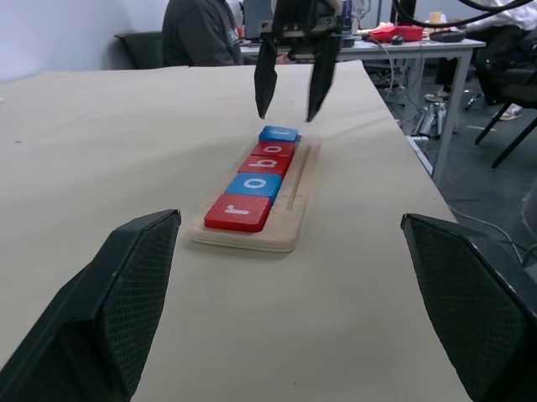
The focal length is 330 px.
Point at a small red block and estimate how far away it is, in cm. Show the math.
Location: (233, 213)
Edges: (209, 210), (268, 215)
Apparent size = √((268 − 209)² + (215 − 210)²) = 59 px
Actual size ≈ 3.3 cm
Depth = focal length × actual size / apparent size = 330 × 3.3 / 59 = 18.5 cm
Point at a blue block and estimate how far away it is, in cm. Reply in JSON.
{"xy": [247, 183], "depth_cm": 21.1}
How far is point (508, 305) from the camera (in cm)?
5.9
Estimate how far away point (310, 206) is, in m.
0.209
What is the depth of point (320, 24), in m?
0.266
